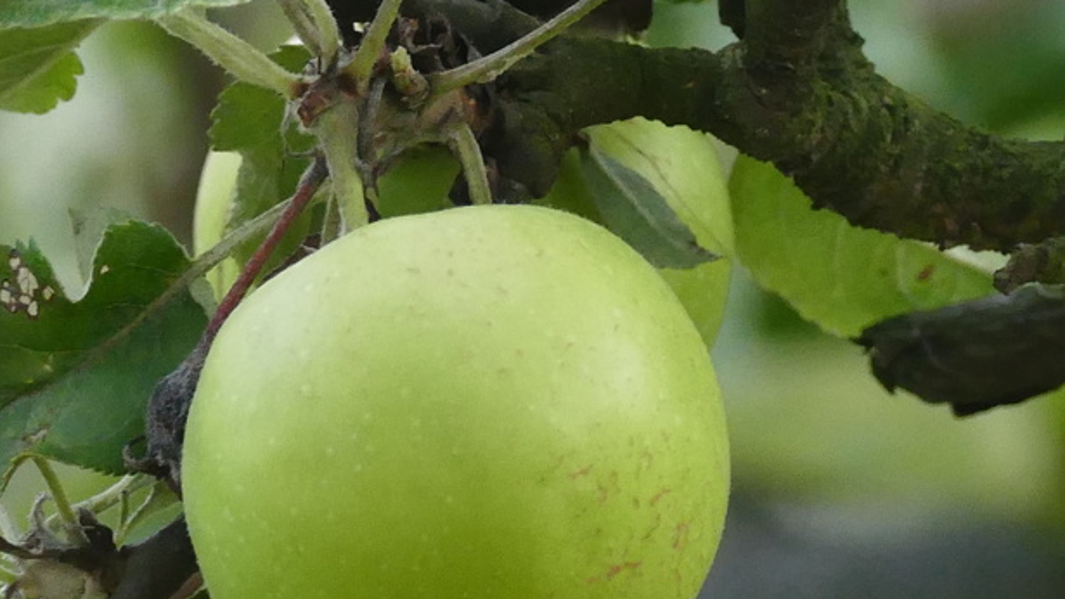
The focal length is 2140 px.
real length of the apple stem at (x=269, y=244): 31 mm
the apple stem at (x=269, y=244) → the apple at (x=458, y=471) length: 59 mm
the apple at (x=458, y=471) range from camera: 262 mm
